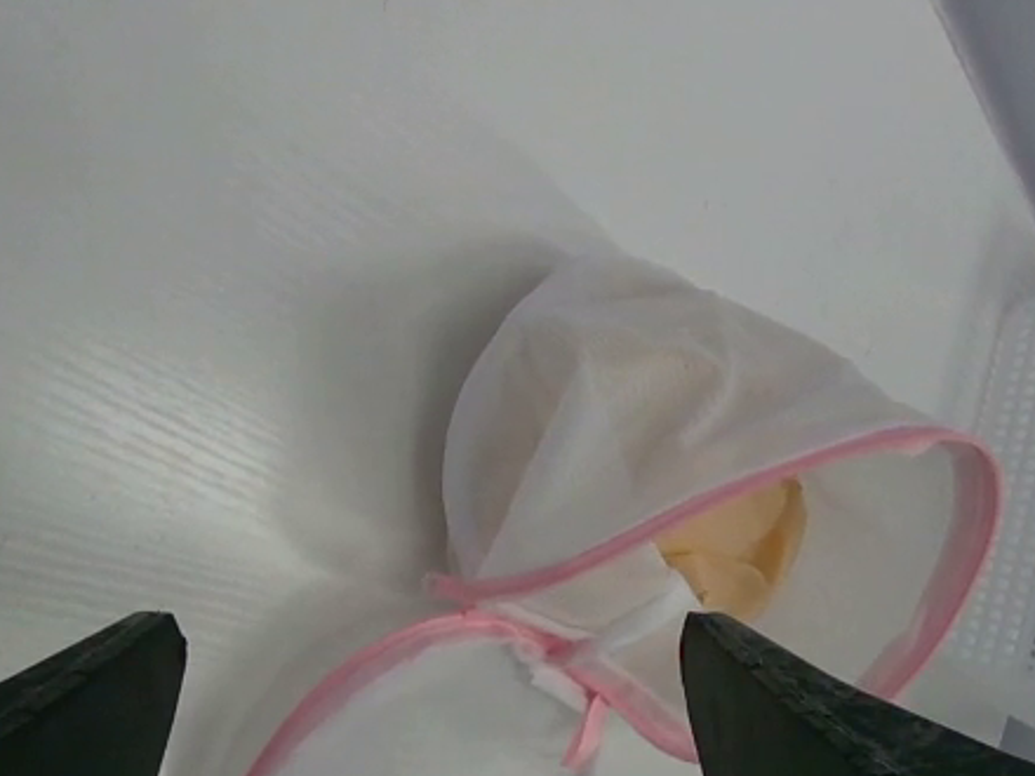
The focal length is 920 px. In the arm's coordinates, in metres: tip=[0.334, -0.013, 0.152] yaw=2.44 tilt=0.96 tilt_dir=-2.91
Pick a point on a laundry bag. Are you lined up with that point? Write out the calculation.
Laundry bag: at (659, 457)
Going straight down, the gripper lands at: (107, 521)
Error right in the picture ≈ 0.108 m
Error up in the picture ≈ 0.018 m
Picture right, in the arm's axes = (cos(yaw), sin(yaw)) = (cos(2.44), sin(2.44)) = (-0.764, 0.645)
Picture up, in the arm's axes = (-sin(yaw), cos(yaw)) = (-0.645, -0.764)
Move = error right × picture right + error up × picture up = 0.108 × (-0.764, 0.645) + 0.018 × (-0.645, -0.764) = (-0.094, 0.056) m
Target = tip + move = (0.334, -0.013) + (-0.094, 0.056) = (0.240, 0.043) m
Distance to move = √((-0.094)² + 0.056²) = 0.109 m
Lined up (within 0.02 m)? 0.109 ≥ 0.02, so no
